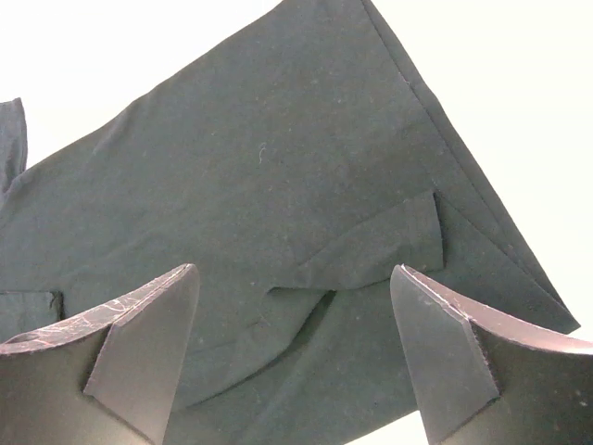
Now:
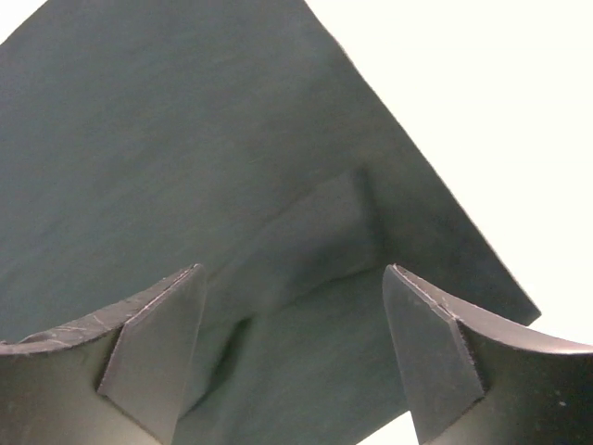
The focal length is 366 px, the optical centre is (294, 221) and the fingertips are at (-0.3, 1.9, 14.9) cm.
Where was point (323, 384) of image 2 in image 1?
[383, 359]
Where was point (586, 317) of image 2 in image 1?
out of view
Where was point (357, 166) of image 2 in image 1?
[434, 191]
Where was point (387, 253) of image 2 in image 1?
[448, 262]
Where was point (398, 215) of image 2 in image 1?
[463, 233]
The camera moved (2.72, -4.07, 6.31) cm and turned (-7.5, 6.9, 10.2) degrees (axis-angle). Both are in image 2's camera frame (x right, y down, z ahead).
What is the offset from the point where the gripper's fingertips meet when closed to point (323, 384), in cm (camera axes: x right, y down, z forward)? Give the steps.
Same point in image 1: (383, 359)
Lens distortion: small
Corrected for the turn = (383, 359) rotated by (7.5, -6.9, -10.2) degrees = (353, 291)
Shift in y = 291 − 384 = -93 px
Pixels from centre = 291 − 221 = 70 px
Depth = (focal length × move down − pixels from centre × move ahead) / shift = (366 × (-4.07) − 70 × 6.31) / (-93) = (-1489.62 − 441.7) / (-93) = -1931.32 / (-93) = 20.8 cm
Right of the camera = (x − centre x) × depth / focal length = (323 − 294) × 20.8 / 366 = 1.6 cm
Down from the camera = (y − centre y) × depth / focal length = (384 − 221) × 20.8 / 366 = 9.3 cm
Offset = (right, down, depth) − fingertips = (1.6, 9.3, 20.8) − (-0.3, 1.9, 14.9) = (1.9, 7.4, 5.9) cm
Between the fingers? no
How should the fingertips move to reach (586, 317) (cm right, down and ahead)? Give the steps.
Same point in image 1: out of view, so can't triangulate
Depth by eye ≈ 18.0 cm
Right of the camera ≈ 14.6 cm
Down from the camera ≈ 4.8 cm
Offset = (right, down, depth) − fingertips = (14.6, 4.8, 18.0) − (-0.3, 1.9, 14.9) = (14.9, 2.9, 3.1) cm
Between the fingers? no
